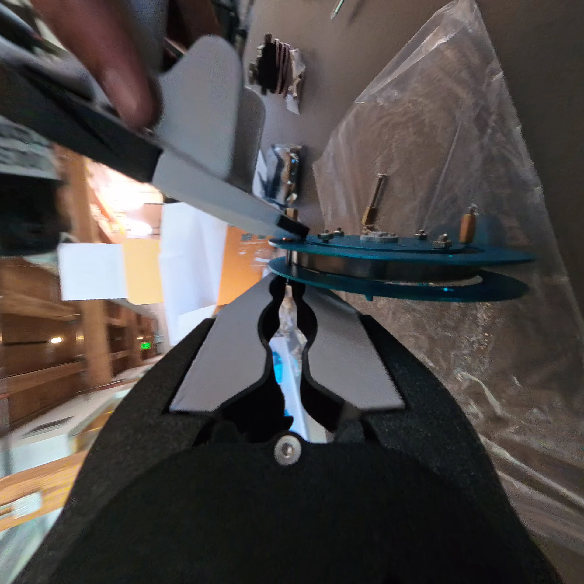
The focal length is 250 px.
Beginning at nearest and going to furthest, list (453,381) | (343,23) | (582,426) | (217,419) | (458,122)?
(217,419) < (582,426) < (458,122) < (453,381) < (343,23)

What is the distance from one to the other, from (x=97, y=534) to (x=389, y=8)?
285 millimetres

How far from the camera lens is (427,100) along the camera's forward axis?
0.154 meters

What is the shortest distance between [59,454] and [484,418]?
453.3 centimetres

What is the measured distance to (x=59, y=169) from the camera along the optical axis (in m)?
0.156

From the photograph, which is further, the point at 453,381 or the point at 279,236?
the point at 453,381

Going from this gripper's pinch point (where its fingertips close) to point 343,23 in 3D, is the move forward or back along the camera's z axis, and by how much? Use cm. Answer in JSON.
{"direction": "forward", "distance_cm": 5.5}

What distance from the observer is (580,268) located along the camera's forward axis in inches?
4.15

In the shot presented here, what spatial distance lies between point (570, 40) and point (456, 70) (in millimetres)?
49

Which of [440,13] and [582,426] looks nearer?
[582,426]

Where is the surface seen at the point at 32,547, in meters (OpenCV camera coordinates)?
(-2.504, 2.460, 2.363)

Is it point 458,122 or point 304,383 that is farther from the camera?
point 458,122

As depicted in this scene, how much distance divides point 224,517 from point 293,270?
7.9 centimetres

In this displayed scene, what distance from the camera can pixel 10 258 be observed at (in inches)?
148.55

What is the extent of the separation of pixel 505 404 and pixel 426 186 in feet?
0.457

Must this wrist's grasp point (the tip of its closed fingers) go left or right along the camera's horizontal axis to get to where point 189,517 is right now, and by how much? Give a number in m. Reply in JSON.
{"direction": "left", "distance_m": 0.018}

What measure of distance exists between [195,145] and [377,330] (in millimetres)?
104

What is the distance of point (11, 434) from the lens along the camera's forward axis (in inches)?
131.61

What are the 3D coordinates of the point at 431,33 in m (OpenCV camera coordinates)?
(0.083, -0.154, 0.146)

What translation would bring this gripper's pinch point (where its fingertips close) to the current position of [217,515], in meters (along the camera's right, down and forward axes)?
(-0.013, 0.053, -0.110)

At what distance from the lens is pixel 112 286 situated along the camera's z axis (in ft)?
3.720

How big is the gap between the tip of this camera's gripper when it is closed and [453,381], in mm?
131

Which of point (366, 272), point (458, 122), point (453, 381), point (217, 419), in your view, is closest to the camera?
point (217, 419)

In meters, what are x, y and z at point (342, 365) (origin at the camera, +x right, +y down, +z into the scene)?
(0.016, 0.022, 0.075)

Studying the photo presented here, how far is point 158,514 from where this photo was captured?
0.140ft

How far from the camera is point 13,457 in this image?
2833mm

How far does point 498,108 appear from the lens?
0.123 m
